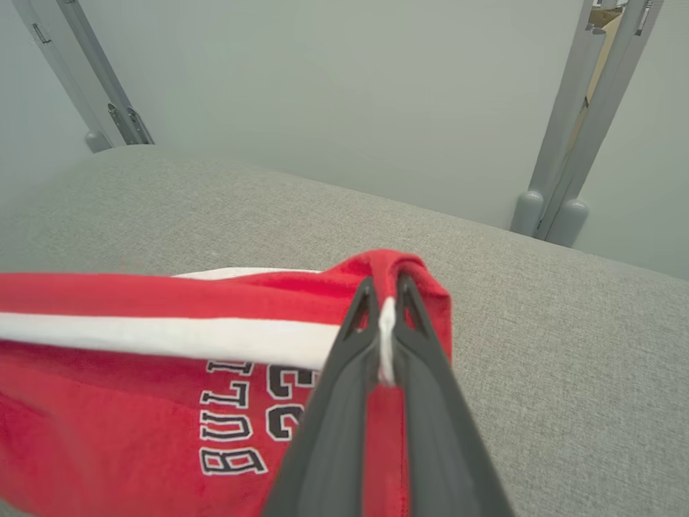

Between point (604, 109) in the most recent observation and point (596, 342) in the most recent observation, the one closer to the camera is point (596, 342) in the most recent observation.
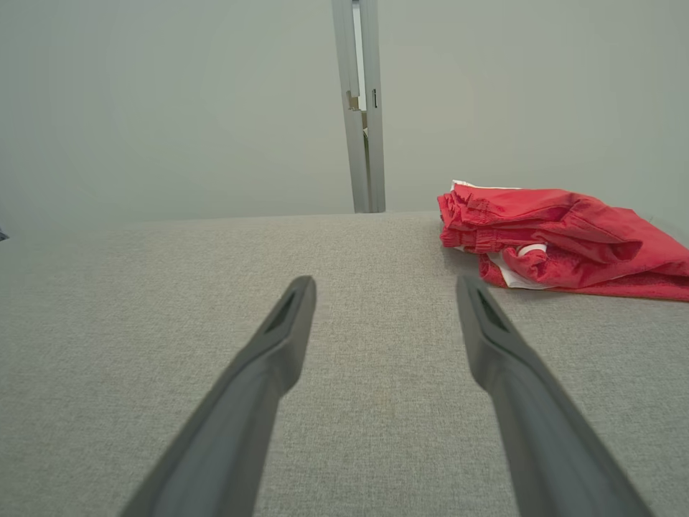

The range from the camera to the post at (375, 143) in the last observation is 756 mm.
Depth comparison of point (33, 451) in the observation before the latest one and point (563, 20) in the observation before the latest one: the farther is point (563, 20) in the observation before the latest one.
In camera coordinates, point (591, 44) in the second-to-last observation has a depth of 391 mm.
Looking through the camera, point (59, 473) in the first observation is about 158 mm away.
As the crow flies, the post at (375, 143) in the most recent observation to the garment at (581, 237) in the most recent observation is 543 mm.
